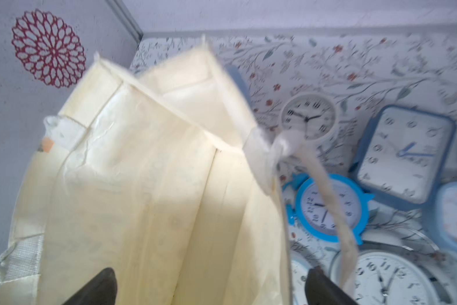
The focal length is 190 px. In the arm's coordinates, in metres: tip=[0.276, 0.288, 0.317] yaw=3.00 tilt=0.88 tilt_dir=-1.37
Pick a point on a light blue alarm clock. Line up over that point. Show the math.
Light blue alarm clock: at (313, 215)
Spot straight below the gripper: (273, 257)
Gap right in the picture: about 0.074 m
Gap up in the picture: about 0.064 m
Picture right, in the arm's axes = (cos(yaw), sin(yaw)) = (cos(3.00), sin(3.00)) = (-0.990, 0.141)
Picture up, in the arm's axes = (-sin(yaw), cos(yaw)) = (-0.141, -0.990)
Move = gap right * picture right + gap up * picture up = 0.074 * (-0.990, 0.141) + 0.064 * (-0.141, -0.990) = (-0.082, -0.053) m
Target = tip + move = (0.276, 0.288) + (-0.082, -0.053) = (0.194, 0.235) m
Distance to move = sqrt((-0.082)^2 + (-0.053)^2) = 0.098 m
Lined up to begin with (within 0.02 m)? 0.098 >= 0.02, so no
